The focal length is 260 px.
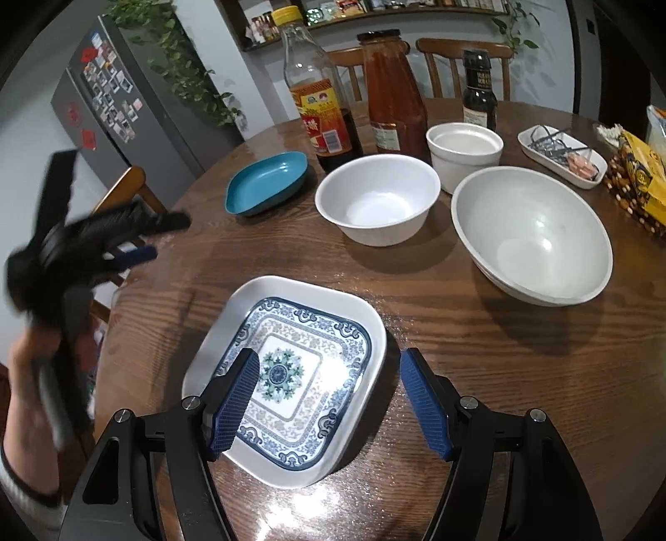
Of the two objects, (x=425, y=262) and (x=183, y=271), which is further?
(x=183, y=271)

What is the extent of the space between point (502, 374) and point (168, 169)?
146.9cm

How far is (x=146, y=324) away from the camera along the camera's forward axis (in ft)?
0.957

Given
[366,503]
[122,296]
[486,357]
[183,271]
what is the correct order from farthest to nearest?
[122,296] → [183,271] → [486,357] → [366,503]

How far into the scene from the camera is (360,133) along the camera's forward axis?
410 mm

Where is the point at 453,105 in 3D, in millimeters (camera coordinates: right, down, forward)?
(267, -389, 411)

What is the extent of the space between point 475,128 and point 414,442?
12.60 inches

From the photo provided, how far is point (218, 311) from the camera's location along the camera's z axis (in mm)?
261

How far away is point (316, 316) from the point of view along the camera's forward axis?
0.210 m

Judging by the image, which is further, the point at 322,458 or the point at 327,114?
the point at 327,114

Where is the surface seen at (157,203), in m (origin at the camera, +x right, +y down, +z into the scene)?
(-0.525, -0.247, 0.620)

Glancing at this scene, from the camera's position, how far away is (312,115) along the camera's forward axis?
261 mm

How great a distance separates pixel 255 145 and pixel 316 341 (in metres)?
0.551

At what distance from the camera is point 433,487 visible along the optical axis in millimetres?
119

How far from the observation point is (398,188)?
26.1 centimetres

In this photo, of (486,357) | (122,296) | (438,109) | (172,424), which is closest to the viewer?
(172,424)

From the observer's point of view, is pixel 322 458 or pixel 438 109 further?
pixel 438 109

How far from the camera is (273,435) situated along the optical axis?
6.42 inches

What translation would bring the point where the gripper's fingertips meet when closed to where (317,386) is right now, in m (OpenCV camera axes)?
(-0.011, 0.038, 0.049)

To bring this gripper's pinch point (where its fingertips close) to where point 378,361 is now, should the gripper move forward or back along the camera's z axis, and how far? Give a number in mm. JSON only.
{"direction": "forward", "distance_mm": 29}

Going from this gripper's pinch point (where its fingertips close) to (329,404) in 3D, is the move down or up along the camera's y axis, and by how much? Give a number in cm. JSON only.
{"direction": "down", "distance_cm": 4.8}

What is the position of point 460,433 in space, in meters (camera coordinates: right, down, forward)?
(0.041, 0.047, 0.064)

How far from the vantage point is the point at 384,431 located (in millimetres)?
152

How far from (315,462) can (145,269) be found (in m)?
0.434

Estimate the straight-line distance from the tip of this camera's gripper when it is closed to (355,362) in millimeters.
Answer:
57

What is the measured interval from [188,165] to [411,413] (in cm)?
134.3

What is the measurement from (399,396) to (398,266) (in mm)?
115
